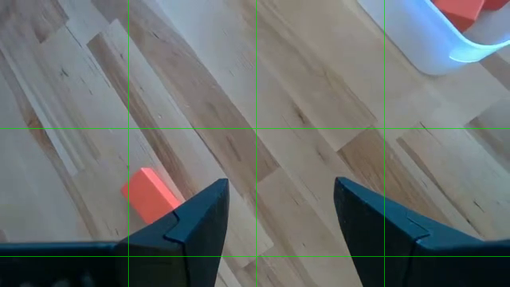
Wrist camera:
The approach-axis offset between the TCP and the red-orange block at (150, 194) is 99 millimetres.
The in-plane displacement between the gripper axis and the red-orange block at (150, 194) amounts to 107 millimetres to the left and 65 millimetres down.
